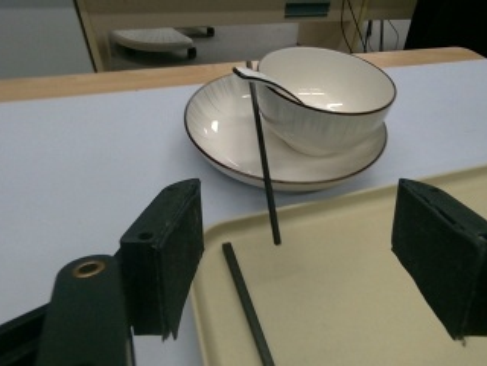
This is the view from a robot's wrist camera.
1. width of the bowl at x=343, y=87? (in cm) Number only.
10.8
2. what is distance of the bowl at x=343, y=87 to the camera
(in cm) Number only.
31.1
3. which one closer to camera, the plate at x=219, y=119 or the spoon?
spoon
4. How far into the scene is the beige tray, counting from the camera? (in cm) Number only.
19.8
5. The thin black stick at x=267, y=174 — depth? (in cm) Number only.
23.1
